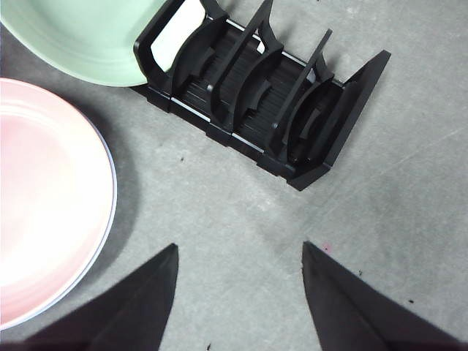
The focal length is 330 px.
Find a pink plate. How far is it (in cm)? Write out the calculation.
Pixel: (59, 193)
Opposite edges: (58, 97), (58, 300)
Apparent span = 300 - 97 = 203 px
Actual span ~ 16.2 cm
Distance from the camera = focal length * actual span / apparent span = 330 * 16.2 / 203 = 26.3 cm
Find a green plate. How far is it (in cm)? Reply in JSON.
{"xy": [85, 38], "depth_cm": 27.4}
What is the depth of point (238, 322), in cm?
28.2
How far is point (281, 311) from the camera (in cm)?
28.8
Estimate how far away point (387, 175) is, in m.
0.331
